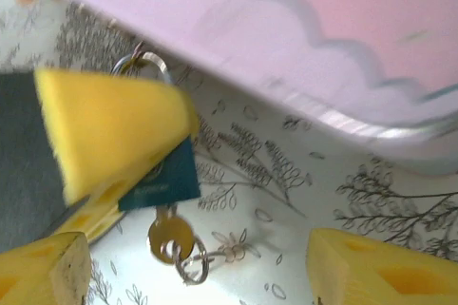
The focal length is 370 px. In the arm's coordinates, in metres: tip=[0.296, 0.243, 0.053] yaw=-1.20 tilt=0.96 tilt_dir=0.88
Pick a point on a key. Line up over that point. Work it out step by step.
Key: pixel (170, 239)
Going straight down, the gripper lands at: (264, 246)
Error right in the picture ≈ -0.013 m
Error up in the picture ≈ 0.002 m
Picture right, in the arm's axes = (cos(yaw), sin(yaw)) = (cos(-1.20), sin(-1.20)) = (0.362, -0.932)
Picture up, in the arm's axes = (-sin(yaw), cos(yaw)) = (0.932, 0.362)
Move = error right * picture right + error up * picture up = -0.013 * (0.362, -0.932) + 0.002 * (0.932, 0.362) = (-0.003, 0.013) m
New position = tip + move = (0.296, 0.243) + (-0.003, 0.013) = (0.293, 0.256) m
Distance to move = sqrt((-0.003)^2 + 0.013^2) = 0.013 m
Lined up to begin with (within 0.02 m)? 0.013 < 0.02, so yes
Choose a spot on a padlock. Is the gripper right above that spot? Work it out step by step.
Padlock: pixel (162, 181)
Going straight down, the gripper lands at: (264, 246)
Error right in the picture ≈ -0.010 m
Error up in the picture ≈ 0.018 m
Picture right, in the arm's axes = (cos(yaw), sin(yaw)) = (cos(-1.20), sin(-1.20)) = (0.362, -0.932)
Picture up, in the arm's axes = (-sin(yaw), cos(yaw)) = (0.932, 0.362)
Move = error right * picture right + error up * picture up = -0.010 * (0.362, -0.932) + 0.018 * (0.932, 0.362) = (0.013, 0.016) m
New position = tip + move = (0.296, 0.243) + (0.013, 0.016) = (0.309, 0.259) m
Distance to move = sqrt(0.013^2 + 0.016^2) = 0.021 m
Lined up (within 0.02 m)? 0.021 >= 0.02, so no
